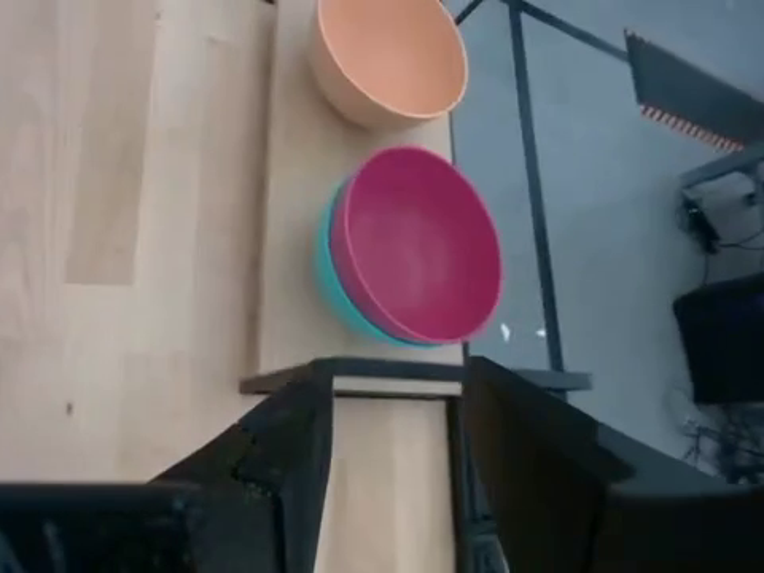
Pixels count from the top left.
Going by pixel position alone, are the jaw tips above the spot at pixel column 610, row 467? Yes.
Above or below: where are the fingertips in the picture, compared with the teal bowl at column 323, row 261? Below.
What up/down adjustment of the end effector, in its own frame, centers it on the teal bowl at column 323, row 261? Down by 5.6 cm.
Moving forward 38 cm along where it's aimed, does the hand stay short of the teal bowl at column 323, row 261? No.
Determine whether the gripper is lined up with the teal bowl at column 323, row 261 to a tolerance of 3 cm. No.
